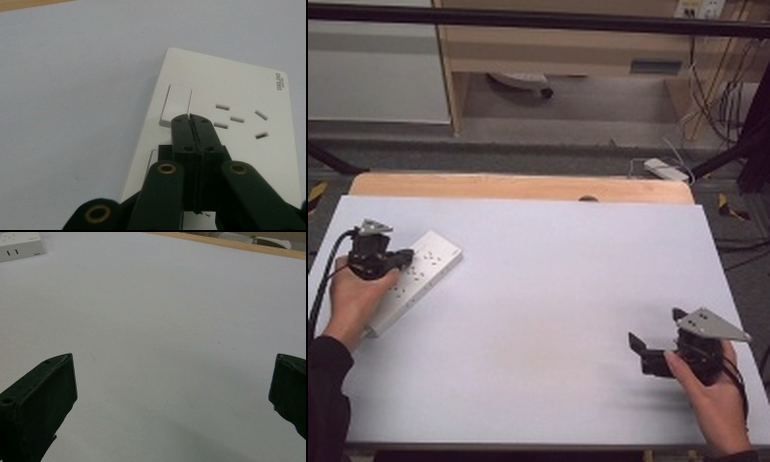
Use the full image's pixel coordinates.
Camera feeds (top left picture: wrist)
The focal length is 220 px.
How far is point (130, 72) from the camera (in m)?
0.17
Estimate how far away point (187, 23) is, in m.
0.21
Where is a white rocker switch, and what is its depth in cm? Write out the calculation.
Position in the image: (176, 104)
Endpoints: (163, 104), (188, 111)
Apparent size = √((188 − 163)² + (111 − 104)²) = 26 px
True size ≈ 1.4 cm
Depth = focal length × true size / apparent size = 220 × 1.4 / 26 = 11.8 cm
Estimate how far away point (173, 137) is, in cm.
8.6
